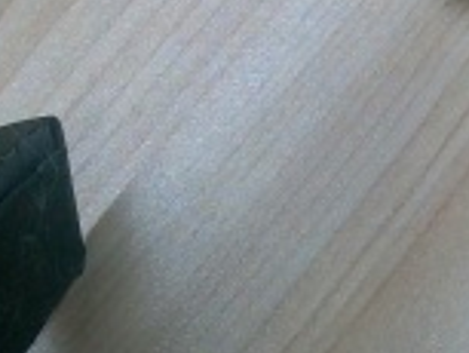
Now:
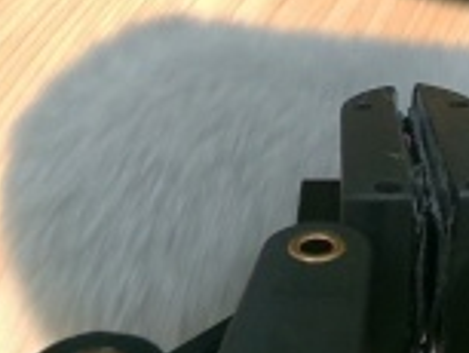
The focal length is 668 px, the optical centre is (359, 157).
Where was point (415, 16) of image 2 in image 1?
out of view
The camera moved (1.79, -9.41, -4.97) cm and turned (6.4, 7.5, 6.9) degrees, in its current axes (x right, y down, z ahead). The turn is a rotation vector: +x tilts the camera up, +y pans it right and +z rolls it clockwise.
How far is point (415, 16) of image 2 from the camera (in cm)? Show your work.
In image 1: out of view, so can't triangulate
Depth ≈ 24.3 cm
